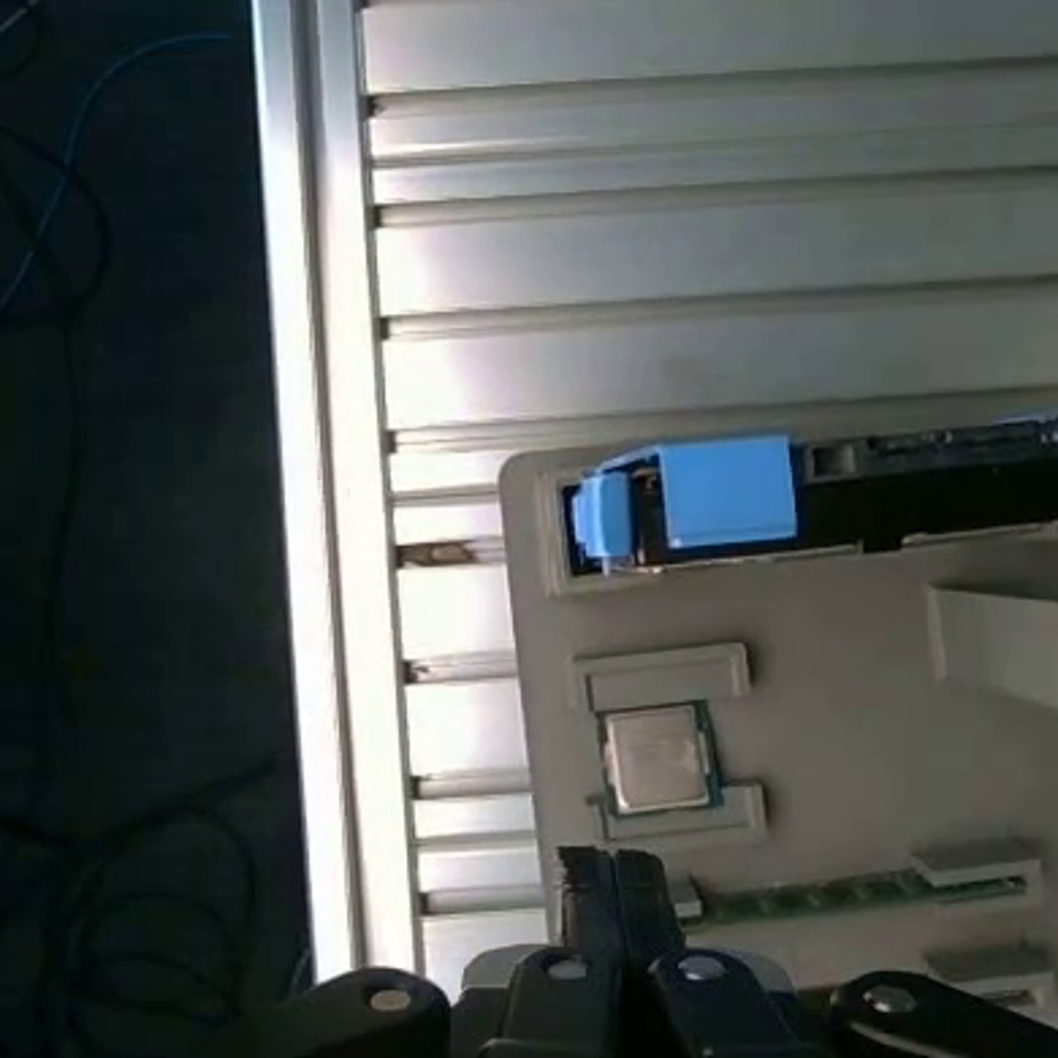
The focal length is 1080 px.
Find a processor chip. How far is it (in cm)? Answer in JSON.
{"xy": [655, 747], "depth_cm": 35.5}
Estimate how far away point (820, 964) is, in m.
0.360
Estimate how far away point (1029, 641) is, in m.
0.298
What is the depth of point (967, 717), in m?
0.366
